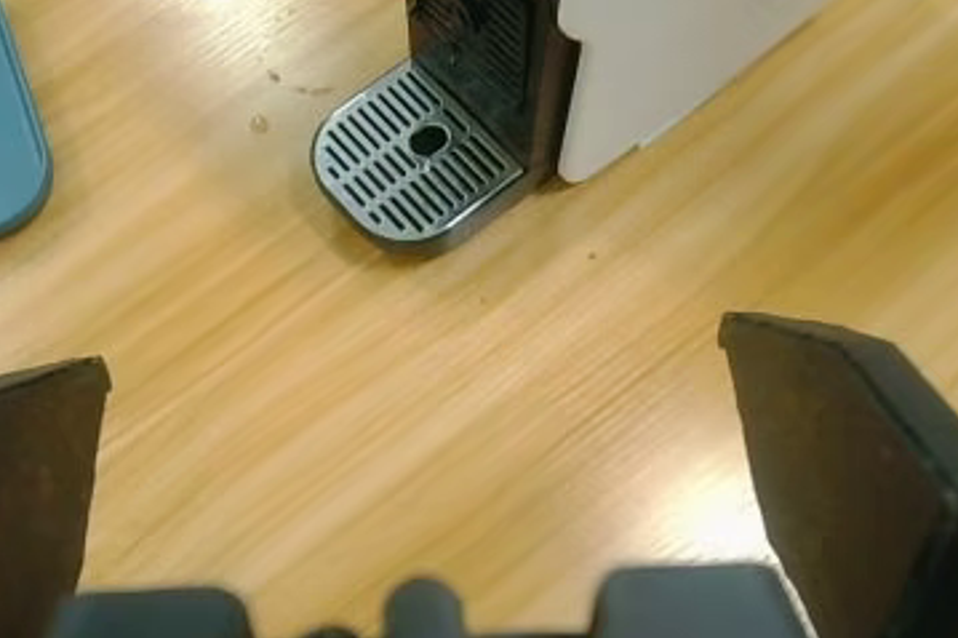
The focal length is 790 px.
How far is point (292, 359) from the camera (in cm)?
36.1
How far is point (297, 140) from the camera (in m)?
0.40
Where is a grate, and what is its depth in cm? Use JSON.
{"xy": [404, 158], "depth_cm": 36.3}
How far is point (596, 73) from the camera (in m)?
0.30
